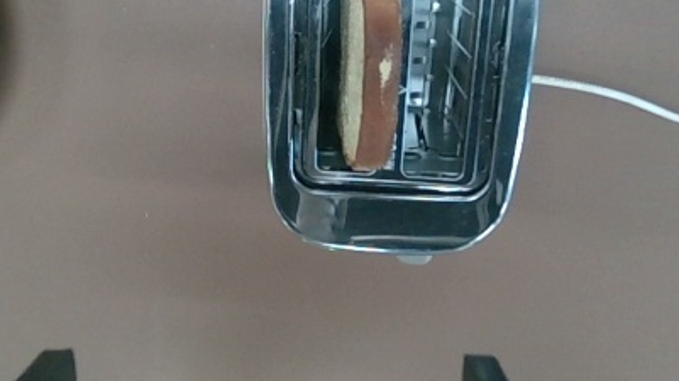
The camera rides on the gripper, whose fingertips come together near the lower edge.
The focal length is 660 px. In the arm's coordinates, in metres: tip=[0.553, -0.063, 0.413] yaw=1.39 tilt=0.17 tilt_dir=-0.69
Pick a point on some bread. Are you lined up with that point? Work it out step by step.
Bread: pixel (366, 93)
Going straight down, the gripper lands at: (330, 124)
Error right in the image ≈ 0.022 m
Error up in the image ≈ 0.034 m
Image right, in the arm's axes = (cos(yaw), sin(yaw)) = (cos(1.39), sin(1.39)) = (0.180, 0.984)
Image up, in the arm's axes = (-sin(yaw), cos(yaw)) = (-0.984, 0.180)
Move = error right × image right + error up × image up = 0.022 × (0.180, 0.984) + 0.034 × (-0.984, 0.180) = (-0.029, 0.028) m
Target = tip + move = (0.553, -0.063) + (-0.029, 0.028) = (0.524, -0.035) m
Distance to move = √((-0.029)² + 0.028²) = 0.040 m
Lined up (within 0.02 m)? 0.040 ≥ 0.02, so no
